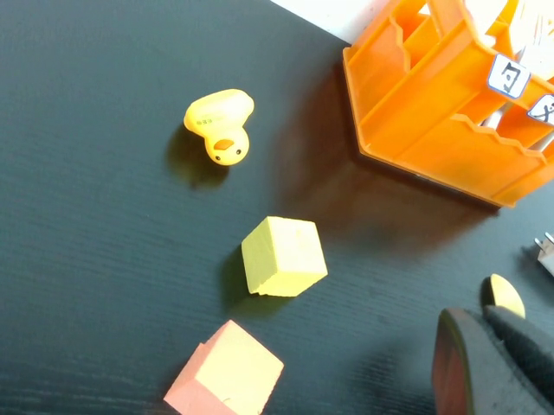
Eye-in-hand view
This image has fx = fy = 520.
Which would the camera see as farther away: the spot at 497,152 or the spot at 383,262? The spot at 497,152
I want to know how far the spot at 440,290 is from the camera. 16.7 inches
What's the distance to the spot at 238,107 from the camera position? 13.7 inches
